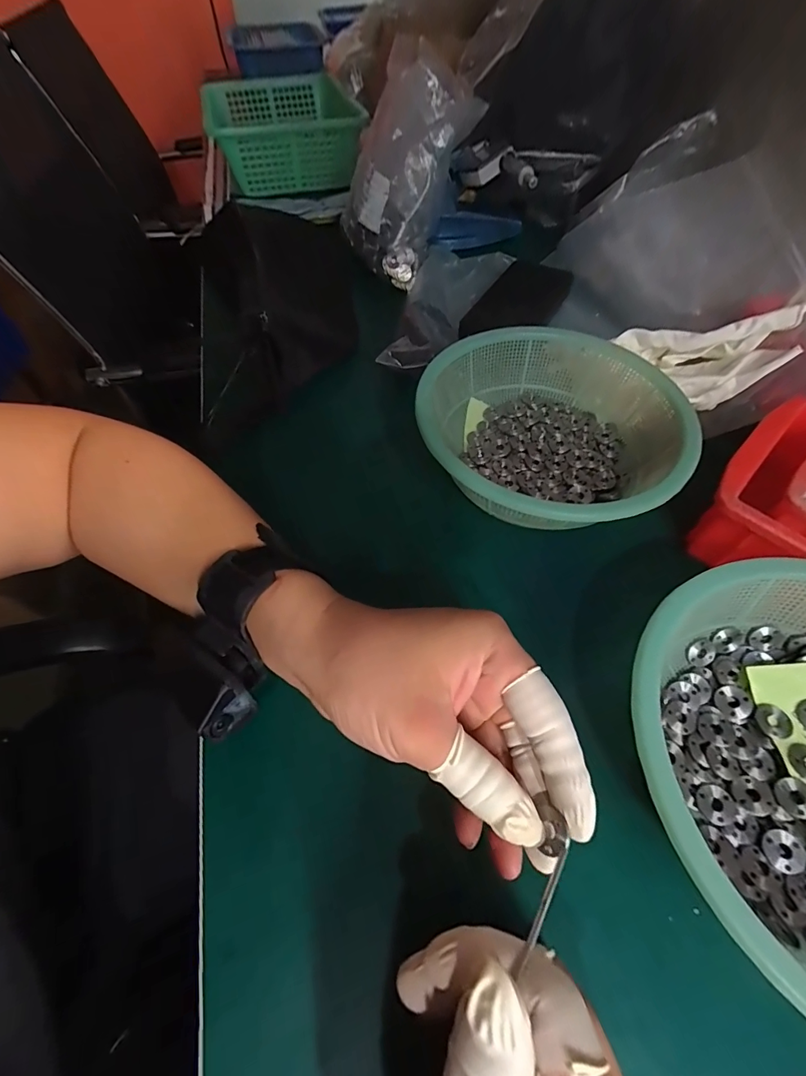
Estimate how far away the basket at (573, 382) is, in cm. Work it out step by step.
Edge pixels: (416, 424), (701, 426)
Actual span: about 21.4 cm
Span in pixels = sqrt((701 - 416)^2 + (426 - 424)^2) = 285 px
Focal length: about 420 px
Distance from the camera = focal length * actual span / span in pixels = 420 * 21.4 / 285 = 31.5 cm
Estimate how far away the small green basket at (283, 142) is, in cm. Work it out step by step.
Edge pixels: (202, 123), (367, 123)
Actual span: about 27.8 cm
Span in pixels = 367 - 202 = 165 px
Distance from the camera = focal length * actual span / span in pixels = 420 * 27.8 / 165 = 70.8 cm
